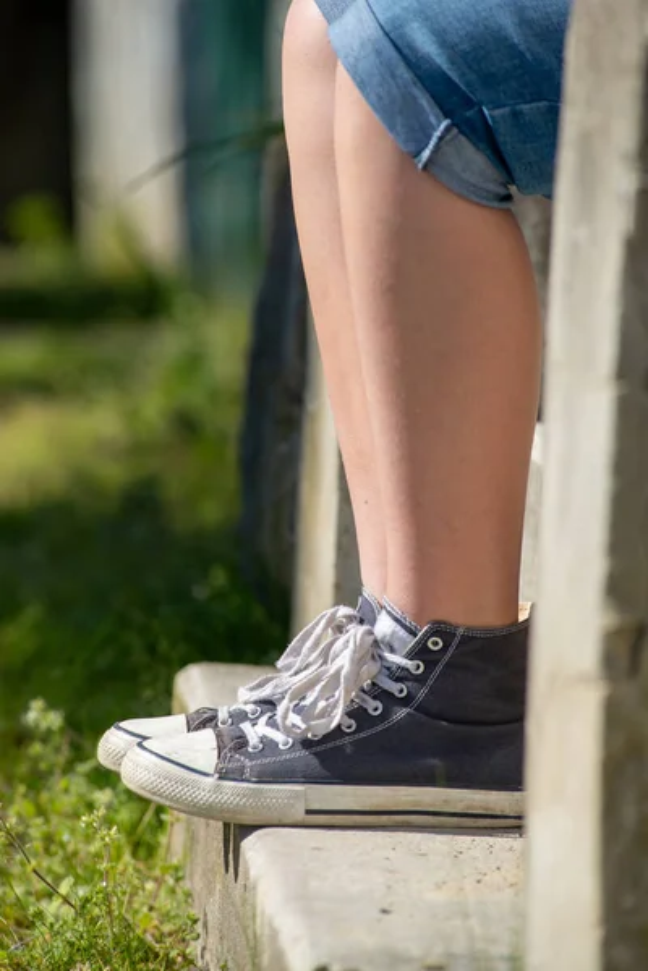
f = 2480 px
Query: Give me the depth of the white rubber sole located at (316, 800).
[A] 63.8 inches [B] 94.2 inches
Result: A
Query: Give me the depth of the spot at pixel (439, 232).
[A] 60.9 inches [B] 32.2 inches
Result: A
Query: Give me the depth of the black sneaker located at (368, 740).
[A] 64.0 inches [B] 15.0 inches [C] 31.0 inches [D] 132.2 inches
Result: A
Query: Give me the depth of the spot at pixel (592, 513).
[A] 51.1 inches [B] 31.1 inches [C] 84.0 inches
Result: A
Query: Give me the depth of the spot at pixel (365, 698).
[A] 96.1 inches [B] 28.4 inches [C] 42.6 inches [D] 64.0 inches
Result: D
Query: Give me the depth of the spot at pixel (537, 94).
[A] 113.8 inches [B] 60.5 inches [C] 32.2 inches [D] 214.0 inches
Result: B
